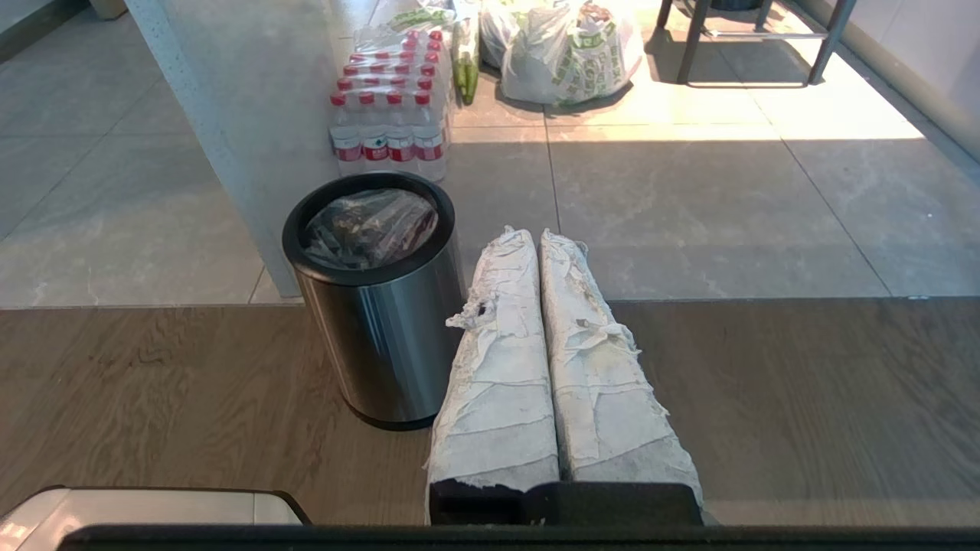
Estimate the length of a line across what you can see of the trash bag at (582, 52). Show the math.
Real size ≈ 37.9 cm
Edges: (505, 52), (641, 52)
Apparent size = 641 − 505 = 136 px
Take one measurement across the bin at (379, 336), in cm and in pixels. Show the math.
Real size ≈ 38.6 cm
Edges: (362, 174), (389, 429)
Apparent size = √((389 − 362)² + (429 − 174)²) = 256 px
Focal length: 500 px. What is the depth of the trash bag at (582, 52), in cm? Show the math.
Distance from the camera = focal length × real size ÷ apparent size = 500 × 37.9 ÷ 136 = 139.3 cm
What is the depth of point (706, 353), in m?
0.849
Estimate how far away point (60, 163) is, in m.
1.280
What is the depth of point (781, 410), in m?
0.779
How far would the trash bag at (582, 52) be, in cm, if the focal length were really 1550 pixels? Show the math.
Distance from the camera = focal length × real size ÷ apparent size = 1550 × 37.9 ÷ 136 = 431.9 cm
